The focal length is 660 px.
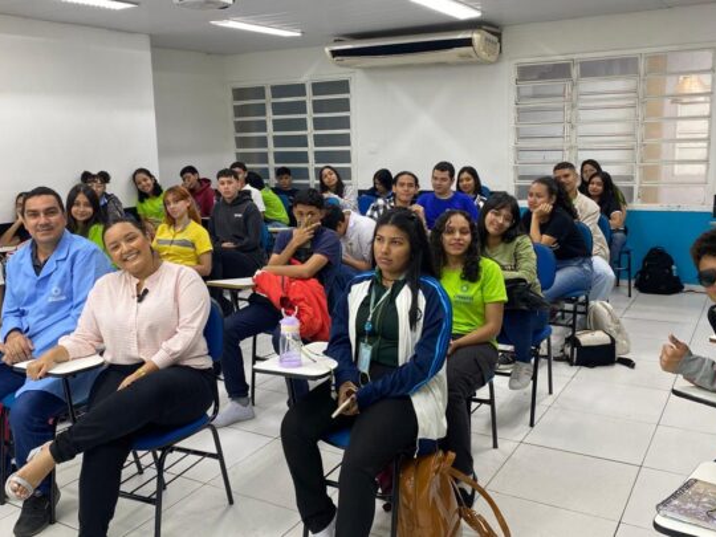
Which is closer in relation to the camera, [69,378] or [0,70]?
[69,378]

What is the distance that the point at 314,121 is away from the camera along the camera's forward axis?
925 cm

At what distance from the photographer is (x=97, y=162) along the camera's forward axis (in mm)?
7046

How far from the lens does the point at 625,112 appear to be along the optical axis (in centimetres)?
751

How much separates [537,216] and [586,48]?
3.71 meters

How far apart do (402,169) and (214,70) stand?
10.7 ft

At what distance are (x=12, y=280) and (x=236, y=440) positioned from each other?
144 cm

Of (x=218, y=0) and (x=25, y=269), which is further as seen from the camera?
(x=218, y=0)

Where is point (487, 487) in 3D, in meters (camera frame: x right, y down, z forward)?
(0.59, 1.00, 3.06)

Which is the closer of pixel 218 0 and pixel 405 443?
pixel 405 443

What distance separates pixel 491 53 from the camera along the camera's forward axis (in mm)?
7555

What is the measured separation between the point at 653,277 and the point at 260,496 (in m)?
5.39

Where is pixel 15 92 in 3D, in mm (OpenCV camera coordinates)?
(-3301, -1700, 6146)

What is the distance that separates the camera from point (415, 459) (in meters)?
2.35

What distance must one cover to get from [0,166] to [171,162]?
2989 mm

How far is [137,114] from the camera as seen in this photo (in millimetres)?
7464

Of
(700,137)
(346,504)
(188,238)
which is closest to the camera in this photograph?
(346,504)

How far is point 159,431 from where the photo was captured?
249 centimetres

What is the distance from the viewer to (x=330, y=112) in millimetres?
9087

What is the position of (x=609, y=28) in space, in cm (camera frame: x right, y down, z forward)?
(271, -260, 730)

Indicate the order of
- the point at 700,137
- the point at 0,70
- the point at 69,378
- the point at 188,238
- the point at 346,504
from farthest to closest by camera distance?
the point at 700,137
the point at 0,70
the point at 188,238
the point at 69,378
the point at 346,504

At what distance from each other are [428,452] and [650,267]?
5.50m

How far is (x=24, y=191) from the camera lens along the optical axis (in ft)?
20.7
